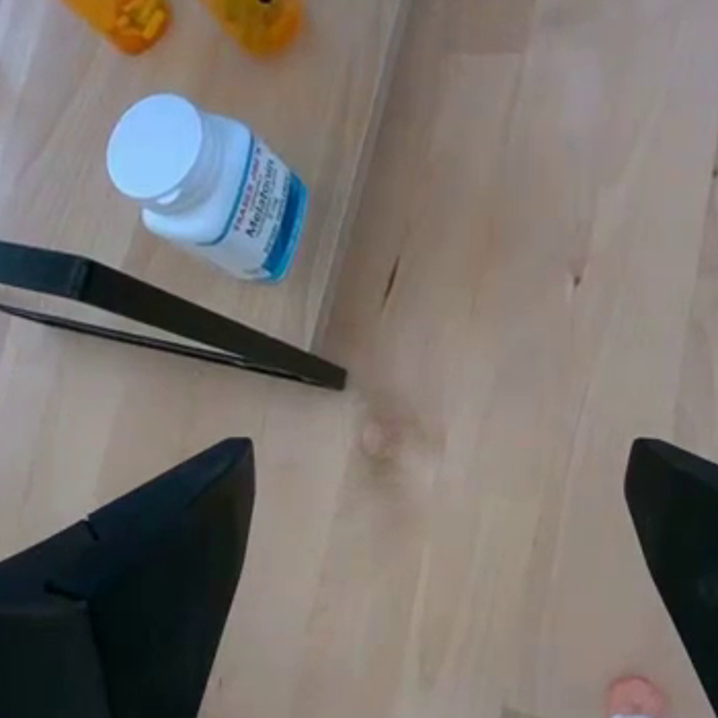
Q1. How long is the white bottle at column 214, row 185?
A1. 8.5 cm

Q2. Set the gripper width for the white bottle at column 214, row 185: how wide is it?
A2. 5.1 cm

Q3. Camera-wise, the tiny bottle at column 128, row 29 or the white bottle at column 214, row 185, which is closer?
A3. the white bottle

